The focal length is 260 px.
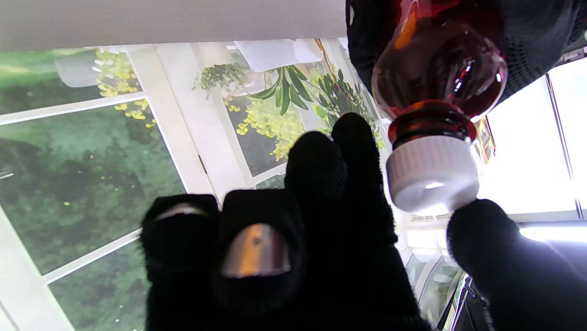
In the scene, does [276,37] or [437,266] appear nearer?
[276,37]

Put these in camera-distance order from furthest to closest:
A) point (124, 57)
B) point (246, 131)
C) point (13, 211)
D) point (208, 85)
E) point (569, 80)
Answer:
point (569, 80) > point (246, 131) > point (208, 85) > point (124, 57) > point (13, 211)

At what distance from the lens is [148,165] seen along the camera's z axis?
43.9 centimetres

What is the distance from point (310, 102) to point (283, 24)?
0.204m

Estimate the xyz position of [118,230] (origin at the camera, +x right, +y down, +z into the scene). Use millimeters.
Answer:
(-267, 98, 404)

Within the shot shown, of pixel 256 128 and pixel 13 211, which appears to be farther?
pixel 256 128

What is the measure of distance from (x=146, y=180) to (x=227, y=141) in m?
0.164

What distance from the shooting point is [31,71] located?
358mm

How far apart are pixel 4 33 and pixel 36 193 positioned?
195 mm

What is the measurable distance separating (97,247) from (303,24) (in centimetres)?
60.5

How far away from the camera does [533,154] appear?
2.955 meters

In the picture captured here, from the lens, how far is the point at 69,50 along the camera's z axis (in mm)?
386

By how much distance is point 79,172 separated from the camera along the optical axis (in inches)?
14.97

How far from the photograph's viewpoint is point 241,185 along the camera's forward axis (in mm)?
549

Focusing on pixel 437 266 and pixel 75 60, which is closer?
pixel 75 60

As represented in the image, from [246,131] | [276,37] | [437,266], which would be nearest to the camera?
[246,131]

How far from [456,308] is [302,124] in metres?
1.216

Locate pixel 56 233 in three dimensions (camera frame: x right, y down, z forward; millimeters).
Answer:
(-320, 91, 358)

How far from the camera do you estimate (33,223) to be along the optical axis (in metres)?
0.344

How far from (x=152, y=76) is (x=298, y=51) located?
1.308 feet

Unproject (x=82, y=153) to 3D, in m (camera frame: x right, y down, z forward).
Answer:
(-0.306, -0.017, 0.385)

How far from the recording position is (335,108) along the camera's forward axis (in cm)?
78.9

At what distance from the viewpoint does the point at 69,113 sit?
0.379m
